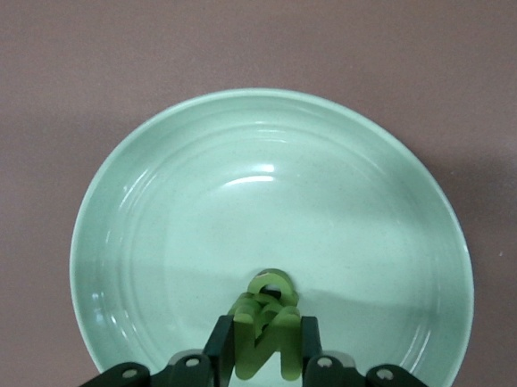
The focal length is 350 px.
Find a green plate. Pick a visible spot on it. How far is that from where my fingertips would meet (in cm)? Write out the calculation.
Where the fingertips would meet: pixel (266, 348), depth ≈ 16.4 cm
Green plate: pixel (238, 183), depth ≈ 18.2 cm
Forward = object depth - fingertip depth = 18.2 - 16.4 = 1.8 cm
Right of the fingertips ≈ -1.6 cm
Down from the fingertips ≈ -8.0 cm
Total distance = √(forward² + right² + down²) = √(1.8² + (-1.6)² + (-8.0)²) = 8.4 cm
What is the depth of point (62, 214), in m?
0.21
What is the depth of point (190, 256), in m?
0.19
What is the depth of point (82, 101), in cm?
19.1
